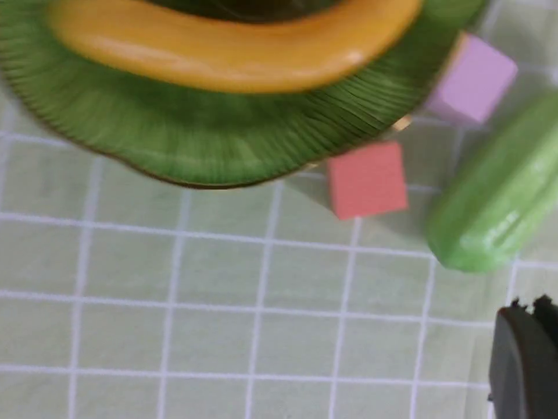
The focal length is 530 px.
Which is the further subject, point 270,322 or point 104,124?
point 270,322

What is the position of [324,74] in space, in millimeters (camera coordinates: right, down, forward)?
(19, -58, 227)

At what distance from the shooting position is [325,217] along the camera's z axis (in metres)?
0.294

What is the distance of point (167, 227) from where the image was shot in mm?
294

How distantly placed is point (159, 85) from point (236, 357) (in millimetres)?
153

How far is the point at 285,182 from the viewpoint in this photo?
29.2cm

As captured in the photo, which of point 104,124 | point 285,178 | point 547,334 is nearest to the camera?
point 547,334

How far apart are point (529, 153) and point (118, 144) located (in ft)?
0.629

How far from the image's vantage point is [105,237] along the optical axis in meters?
0.294

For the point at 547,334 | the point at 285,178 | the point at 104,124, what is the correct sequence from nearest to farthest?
the point at 547,334
the point at 104,124
the point at 285,178

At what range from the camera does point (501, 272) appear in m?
0.298

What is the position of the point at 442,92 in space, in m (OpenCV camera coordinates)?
(0.081, -0.058, 0.257)

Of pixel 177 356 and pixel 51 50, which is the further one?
pixel 177 356

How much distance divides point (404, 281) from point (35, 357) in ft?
0.683

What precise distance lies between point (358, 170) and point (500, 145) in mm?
73

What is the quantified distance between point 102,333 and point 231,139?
132mm

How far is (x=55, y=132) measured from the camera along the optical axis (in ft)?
0.945

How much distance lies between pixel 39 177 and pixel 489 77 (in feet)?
0.779

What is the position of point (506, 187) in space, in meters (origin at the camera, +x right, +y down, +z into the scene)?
(0.109, -0.011, 0.246)

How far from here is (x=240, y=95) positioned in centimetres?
26.3

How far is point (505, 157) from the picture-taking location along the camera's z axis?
9.92 inches

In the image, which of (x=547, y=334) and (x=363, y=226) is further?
(x=363, y=226)

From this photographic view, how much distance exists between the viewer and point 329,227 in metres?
0.295
